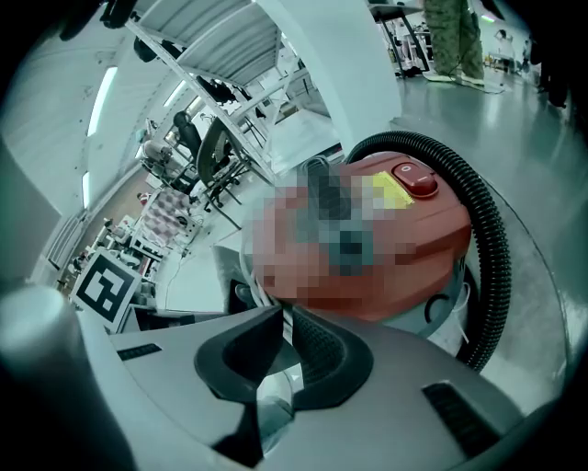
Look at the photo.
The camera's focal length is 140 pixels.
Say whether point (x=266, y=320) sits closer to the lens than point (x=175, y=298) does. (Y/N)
Y

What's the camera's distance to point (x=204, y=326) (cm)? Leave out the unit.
6.4

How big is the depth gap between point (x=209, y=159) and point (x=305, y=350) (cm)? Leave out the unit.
55.5

